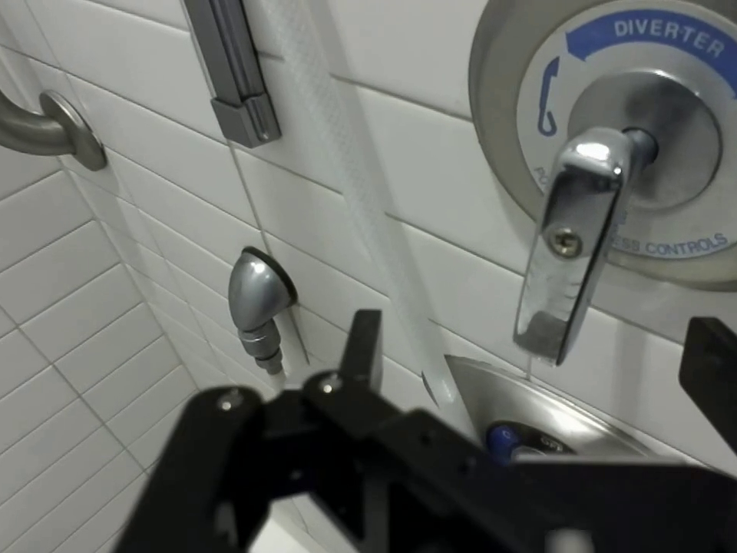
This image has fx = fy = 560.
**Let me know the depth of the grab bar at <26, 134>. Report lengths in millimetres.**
502 mm.

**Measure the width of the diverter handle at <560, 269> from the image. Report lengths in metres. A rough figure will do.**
Just about 0.02 m.

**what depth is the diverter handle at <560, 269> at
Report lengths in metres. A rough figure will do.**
Roughly 0.16 m from the viewpoint.

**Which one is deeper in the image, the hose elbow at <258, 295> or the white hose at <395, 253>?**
That's the hose elbow.

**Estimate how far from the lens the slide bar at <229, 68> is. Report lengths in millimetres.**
Maybe 291 mm.

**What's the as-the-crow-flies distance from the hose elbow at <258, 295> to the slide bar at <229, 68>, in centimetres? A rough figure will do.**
Around 21 cm, point to point.

